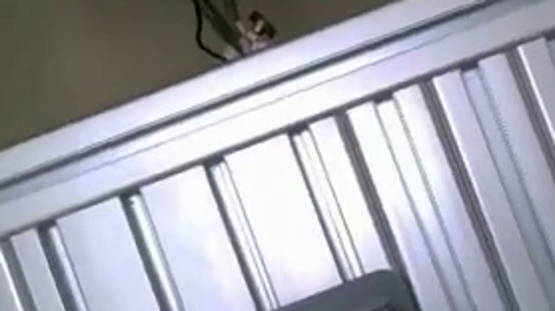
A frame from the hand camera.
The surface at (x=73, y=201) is 0.0 centimetres above the table.
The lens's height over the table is 34.3 centimetres.
